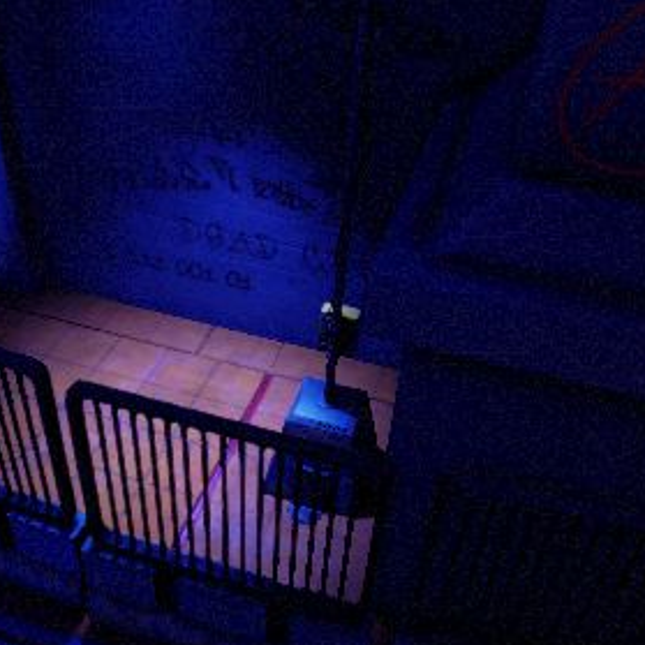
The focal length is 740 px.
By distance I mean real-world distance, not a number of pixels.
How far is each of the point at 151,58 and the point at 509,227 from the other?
5.28 metres

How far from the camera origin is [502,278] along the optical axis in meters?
4.56

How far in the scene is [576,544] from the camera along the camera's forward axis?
5838mm

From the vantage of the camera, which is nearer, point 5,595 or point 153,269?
point 5,595

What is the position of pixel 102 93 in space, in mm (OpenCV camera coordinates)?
(-2557, -2707, 8636)

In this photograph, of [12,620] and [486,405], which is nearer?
[486,405]

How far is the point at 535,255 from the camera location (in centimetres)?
456

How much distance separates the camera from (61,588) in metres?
6.84

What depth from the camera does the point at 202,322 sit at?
10352mm

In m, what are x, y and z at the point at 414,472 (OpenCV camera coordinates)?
(0.75, 1.17, 5.89)

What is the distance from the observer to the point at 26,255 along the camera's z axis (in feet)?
33.4

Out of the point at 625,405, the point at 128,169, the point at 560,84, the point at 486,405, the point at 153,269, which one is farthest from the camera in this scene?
the point at 153,269

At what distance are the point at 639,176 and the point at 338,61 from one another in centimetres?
406

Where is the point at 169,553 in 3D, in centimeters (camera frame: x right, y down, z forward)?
(-125, 189, 624)

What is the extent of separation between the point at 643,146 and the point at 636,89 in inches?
14.2

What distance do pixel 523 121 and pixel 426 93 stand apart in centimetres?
328

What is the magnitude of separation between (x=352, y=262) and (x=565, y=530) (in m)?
4.28

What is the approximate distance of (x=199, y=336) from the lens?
398 inches

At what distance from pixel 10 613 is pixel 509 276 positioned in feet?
18.0

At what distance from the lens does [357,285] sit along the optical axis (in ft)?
30.2

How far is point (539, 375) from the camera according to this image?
15.2ft

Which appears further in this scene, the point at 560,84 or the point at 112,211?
the point at 112,211

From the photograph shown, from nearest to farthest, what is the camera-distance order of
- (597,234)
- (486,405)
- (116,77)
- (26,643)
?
(597,234)
(486,405)
(26,643)
(116,77)
